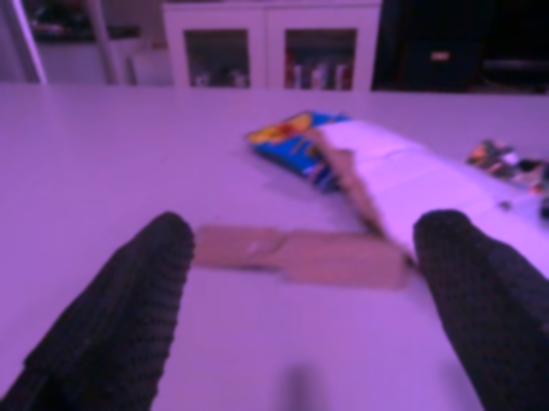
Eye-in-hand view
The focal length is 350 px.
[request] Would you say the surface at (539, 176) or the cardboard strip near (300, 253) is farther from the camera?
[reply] The surface at (539, 176).
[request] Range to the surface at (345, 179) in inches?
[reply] Approx. 12.2 in.
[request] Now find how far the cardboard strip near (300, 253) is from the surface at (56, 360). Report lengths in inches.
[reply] Approx. 8.2 in.
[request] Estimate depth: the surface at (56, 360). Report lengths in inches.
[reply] Approx. 2.1 in.
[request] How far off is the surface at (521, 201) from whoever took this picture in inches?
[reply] Approx. 10.9 in.
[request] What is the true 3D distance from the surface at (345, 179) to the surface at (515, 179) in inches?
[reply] Approx. 6.5 in.
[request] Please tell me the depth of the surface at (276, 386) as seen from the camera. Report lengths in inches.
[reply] Approx. 6.7 in.
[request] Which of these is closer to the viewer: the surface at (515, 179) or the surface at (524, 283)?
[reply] The surface at (524, 283).
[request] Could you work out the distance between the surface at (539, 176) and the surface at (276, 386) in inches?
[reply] Approx. 12.2 in.
